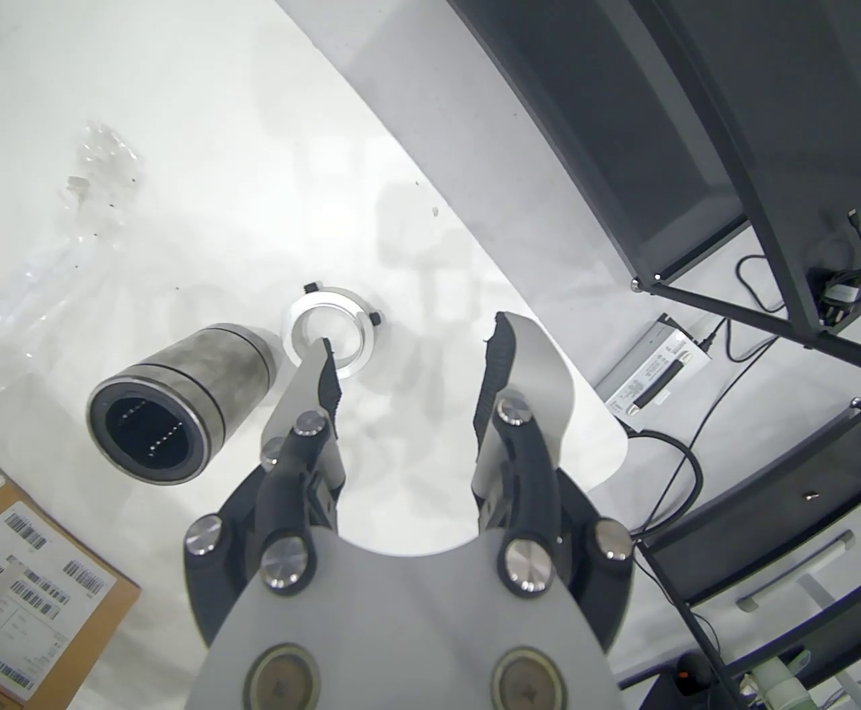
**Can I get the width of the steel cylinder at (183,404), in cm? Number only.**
5.0

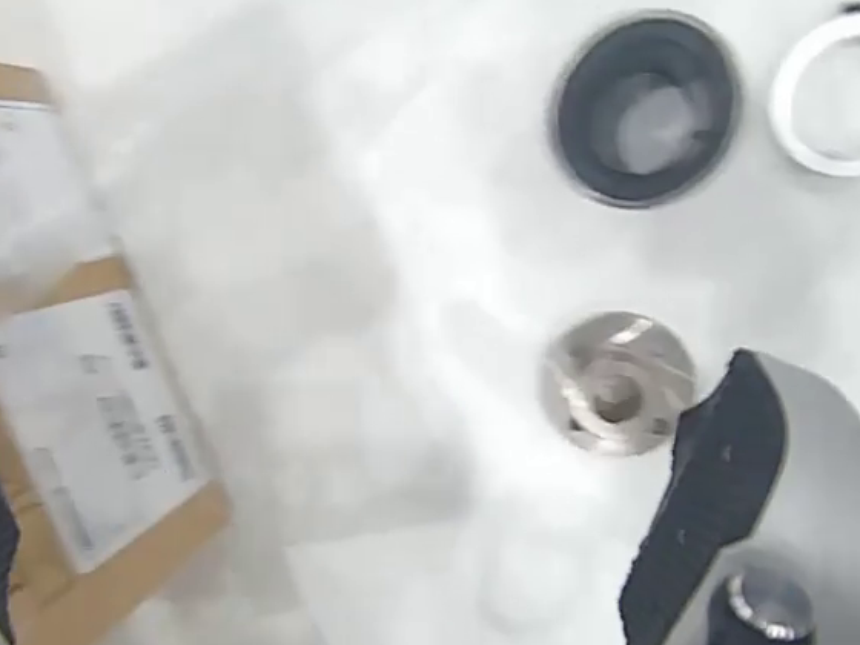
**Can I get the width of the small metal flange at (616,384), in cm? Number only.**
5.8

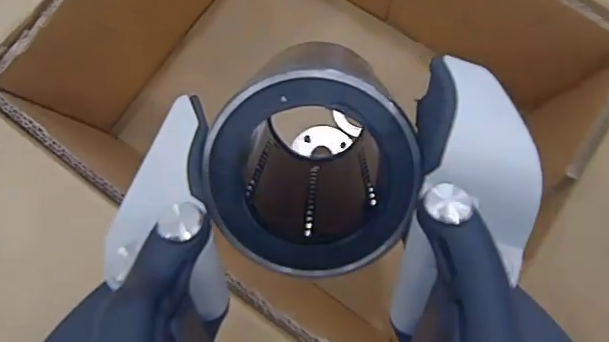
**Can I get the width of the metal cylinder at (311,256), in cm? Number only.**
4.7

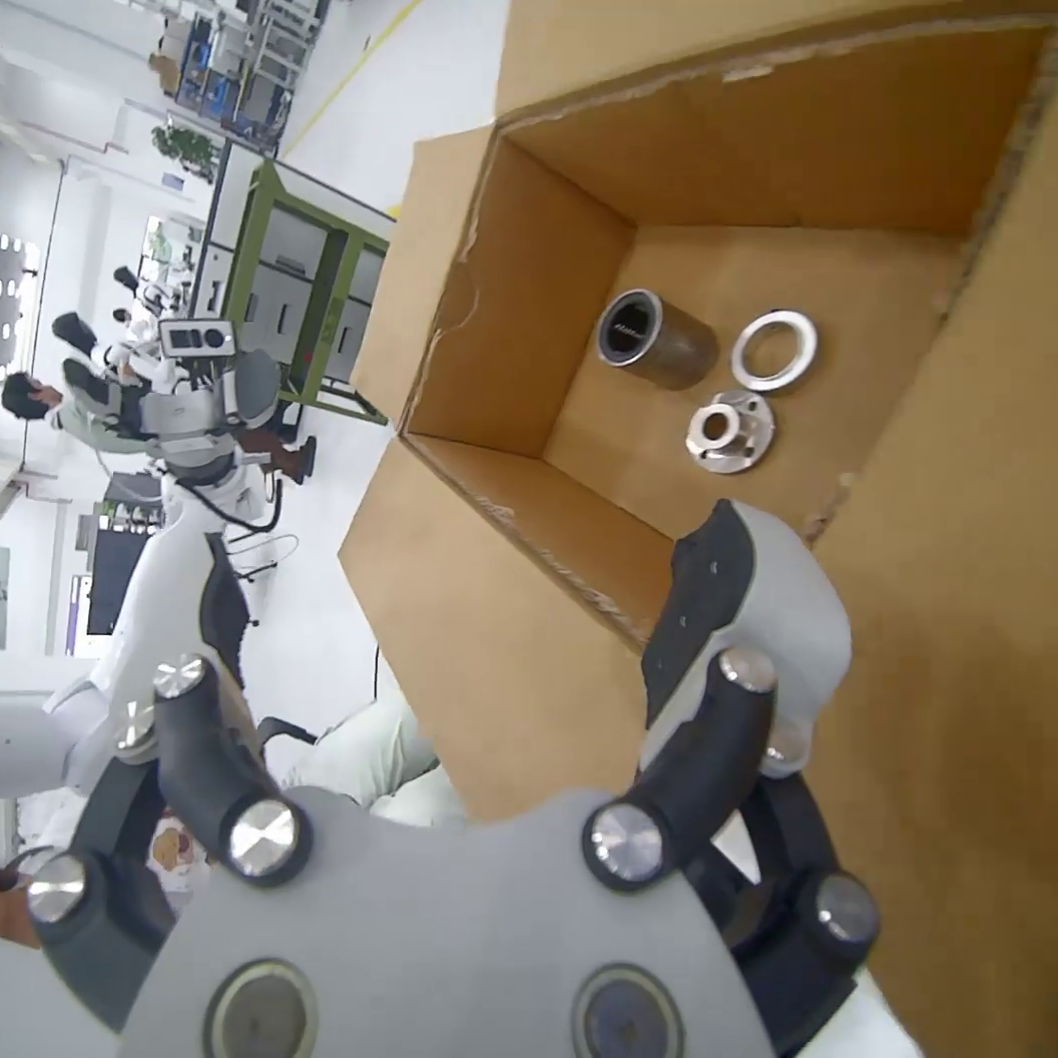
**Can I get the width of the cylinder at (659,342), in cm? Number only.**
4.9

